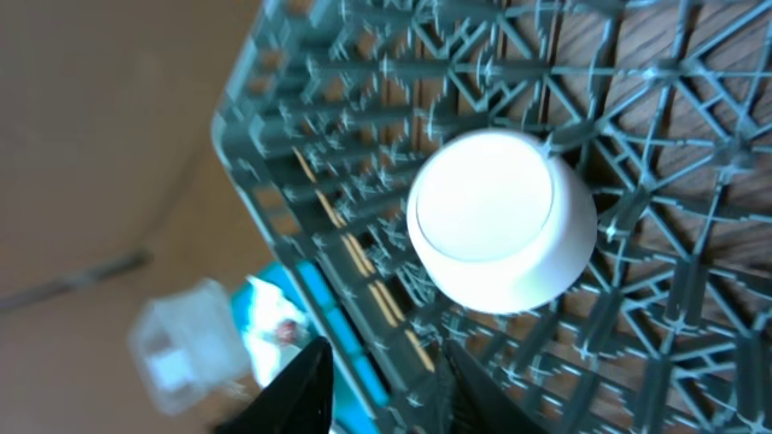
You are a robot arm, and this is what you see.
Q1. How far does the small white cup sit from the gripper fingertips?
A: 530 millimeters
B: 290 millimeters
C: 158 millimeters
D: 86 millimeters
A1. C

